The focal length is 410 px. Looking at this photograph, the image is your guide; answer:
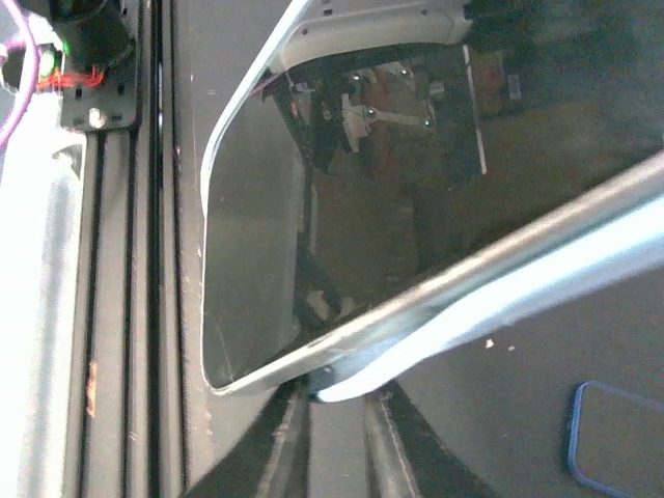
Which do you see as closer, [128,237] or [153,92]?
[128,237]

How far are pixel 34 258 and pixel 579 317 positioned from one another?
0.46 meters

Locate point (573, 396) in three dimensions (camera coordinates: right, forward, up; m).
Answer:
(0.189, 0.309, -0.113)

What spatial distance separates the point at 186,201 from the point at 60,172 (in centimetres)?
12.0

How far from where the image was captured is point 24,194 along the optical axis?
1.179ft

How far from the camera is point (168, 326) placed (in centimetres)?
32.3

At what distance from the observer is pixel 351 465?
0.931 ft

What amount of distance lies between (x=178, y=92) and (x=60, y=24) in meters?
0.11

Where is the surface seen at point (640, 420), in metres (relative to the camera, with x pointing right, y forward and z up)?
(0.233, 0.300, -0.127)

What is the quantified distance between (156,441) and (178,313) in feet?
0.31

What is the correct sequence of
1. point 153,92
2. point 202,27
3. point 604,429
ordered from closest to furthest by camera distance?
point 604,429, point 153,92, point 202,27

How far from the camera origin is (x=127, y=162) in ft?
1.23

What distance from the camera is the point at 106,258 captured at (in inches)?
13.36

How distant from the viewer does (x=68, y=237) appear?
0.34 m

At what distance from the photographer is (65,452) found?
0.28 m

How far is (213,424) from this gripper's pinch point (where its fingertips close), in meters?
0.24

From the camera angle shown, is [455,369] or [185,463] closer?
[185,463]

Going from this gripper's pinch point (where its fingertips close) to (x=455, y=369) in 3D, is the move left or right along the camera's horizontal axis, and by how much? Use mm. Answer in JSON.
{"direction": "right", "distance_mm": 97}

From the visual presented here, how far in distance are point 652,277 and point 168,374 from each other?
41.0 centimetres

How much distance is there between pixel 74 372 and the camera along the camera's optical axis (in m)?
0.30

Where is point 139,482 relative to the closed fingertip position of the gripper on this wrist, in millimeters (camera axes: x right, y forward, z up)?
(-133, 182, -128)

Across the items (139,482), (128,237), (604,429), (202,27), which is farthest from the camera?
(202,27)

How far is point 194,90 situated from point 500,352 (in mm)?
379

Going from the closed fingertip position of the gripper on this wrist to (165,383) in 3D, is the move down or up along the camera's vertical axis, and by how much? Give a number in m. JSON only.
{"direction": "down", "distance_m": 0.067}

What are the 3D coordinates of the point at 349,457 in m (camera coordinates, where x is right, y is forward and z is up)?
(0.015, 0.285, -0.146)

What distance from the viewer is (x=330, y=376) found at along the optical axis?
0.269 ft

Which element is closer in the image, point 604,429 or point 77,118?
point 604,429
